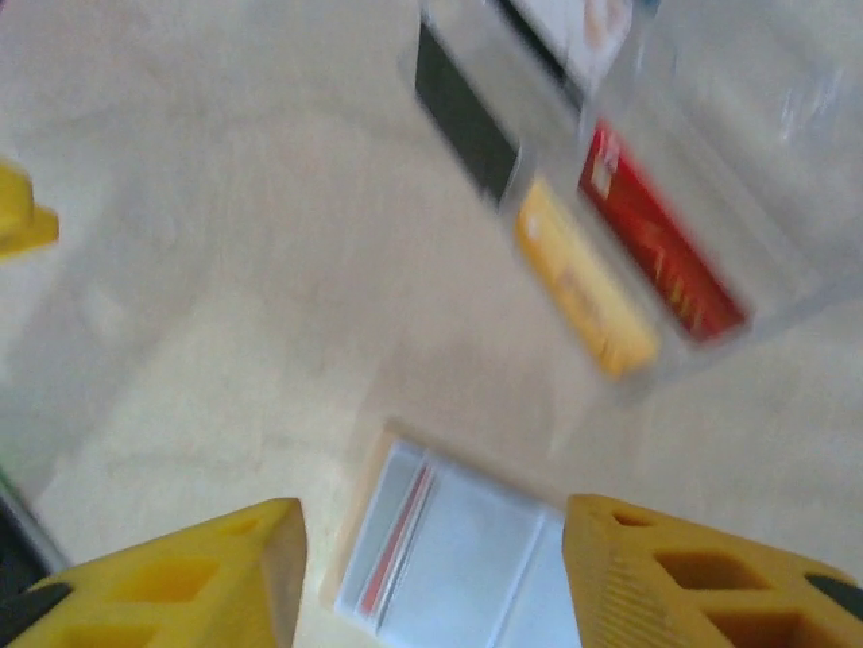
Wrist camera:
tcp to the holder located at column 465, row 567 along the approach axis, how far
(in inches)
around 4.3in

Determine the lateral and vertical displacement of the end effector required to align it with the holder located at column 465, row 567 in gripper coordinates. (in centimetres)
right: 1.8cm, down: 14.5cm

